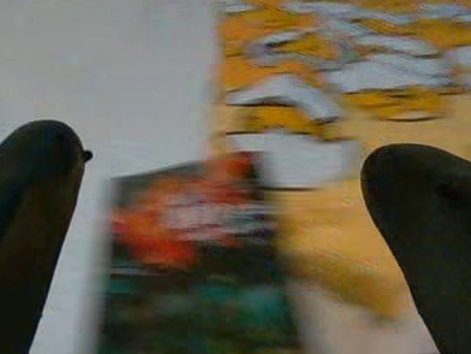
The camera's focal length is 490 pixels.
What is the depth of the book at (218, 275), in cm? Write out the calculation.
True span ~ 12.5 cm
Opposite edges: (107, 275), (284, 275)
Span in the image = 284 - 107 = 177 px
Distance = focal length * true span / span in the image = 490 * 12.5 / 177 = 34.6 cm
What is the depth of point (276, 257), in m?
0.355
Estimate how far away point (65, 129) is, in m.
0.101
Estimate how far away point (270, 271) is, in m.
0.344
